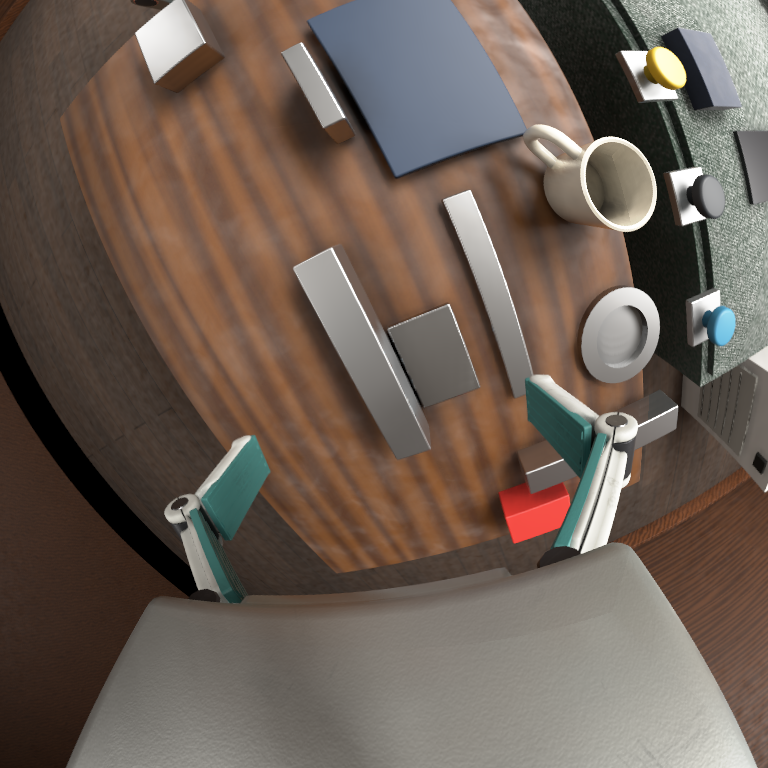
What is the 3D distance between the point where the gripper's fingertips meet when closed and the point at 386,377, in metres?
0.112

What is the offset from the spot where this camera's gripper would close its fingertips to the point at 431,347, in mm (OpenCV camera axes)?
(40, -56, 130)

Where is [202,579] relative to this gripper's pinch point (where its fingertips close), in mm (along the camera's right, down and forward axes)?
(-61, 39, -88)

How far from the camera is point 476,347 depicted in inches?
12.07

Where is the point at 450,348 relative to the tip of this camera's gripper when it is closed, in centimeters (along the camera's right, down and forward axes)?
(5.7, -5.5, 12.9)

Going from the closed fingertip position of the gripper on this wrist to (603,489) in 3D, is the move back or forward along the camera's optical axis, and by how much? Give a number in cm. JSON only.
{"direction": "back", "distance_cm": 8.9}

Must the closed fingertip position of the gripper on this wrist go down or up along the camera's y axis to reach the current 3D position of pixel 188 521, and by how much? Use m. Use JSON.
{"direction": "down", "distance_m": 0.029}

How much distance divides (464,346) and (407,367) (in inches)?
2.20

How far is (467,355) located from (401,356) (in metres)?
0.061

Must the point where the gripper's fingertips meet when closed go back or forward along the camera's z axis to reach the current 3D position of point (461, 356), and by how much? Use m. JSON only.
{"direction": "forward", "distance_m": 0.132}

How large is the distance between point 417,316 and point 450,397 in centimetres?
8.7

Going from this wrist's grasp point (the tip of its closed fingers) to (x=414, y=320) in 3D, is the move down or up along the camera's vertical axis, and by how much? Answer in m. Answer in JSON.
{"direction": "up", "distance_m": 0.078}

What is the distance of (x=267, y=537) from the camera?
1650 mm

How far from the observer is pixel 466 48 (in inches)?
6.69

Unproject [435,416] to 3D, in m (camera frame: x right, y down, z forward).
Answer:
(0.053, 0.033, 0.344)

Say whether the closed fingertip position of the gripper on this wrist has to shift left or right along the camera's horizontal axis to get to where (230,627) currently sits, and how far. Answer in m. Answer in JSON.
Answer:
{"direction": "left", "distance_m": 0.030}

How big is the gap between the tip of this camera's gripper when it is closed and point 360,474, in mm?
233

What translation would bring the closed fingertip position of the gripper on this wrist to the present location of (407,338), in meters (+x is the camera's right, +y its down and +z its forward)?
(0.018, -0.064, 0.127)

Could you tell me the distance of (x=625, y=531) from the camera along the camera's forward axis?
1.545 m

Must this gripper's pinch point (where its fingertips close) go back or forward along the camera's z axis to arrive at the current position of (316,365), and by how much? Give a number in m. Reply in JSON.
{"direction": "forward", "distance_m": 0.154}
